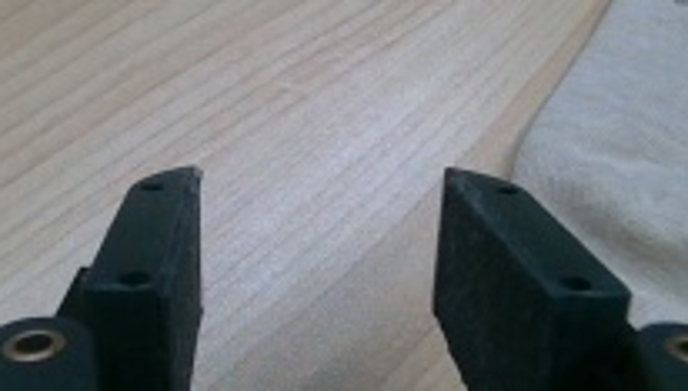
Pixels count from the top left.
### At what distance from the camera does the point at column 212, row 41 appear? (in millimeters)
180 millimeters

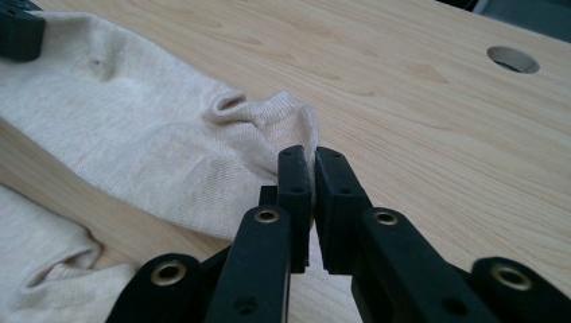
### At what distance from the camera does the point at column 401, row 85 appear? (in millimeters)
253 millimeters

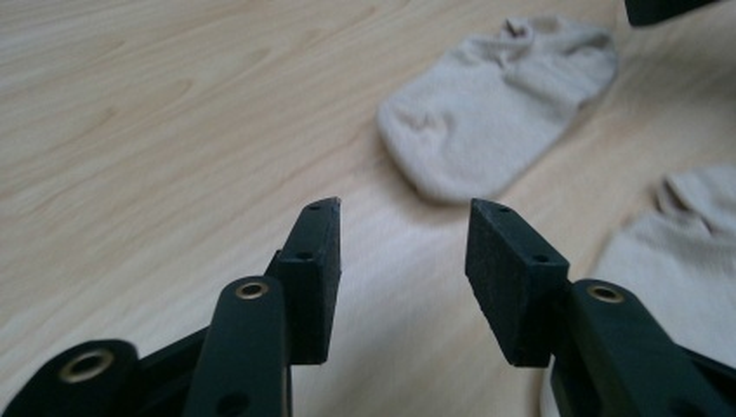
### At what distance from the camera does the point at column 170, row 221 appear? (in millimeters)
158 millimeters

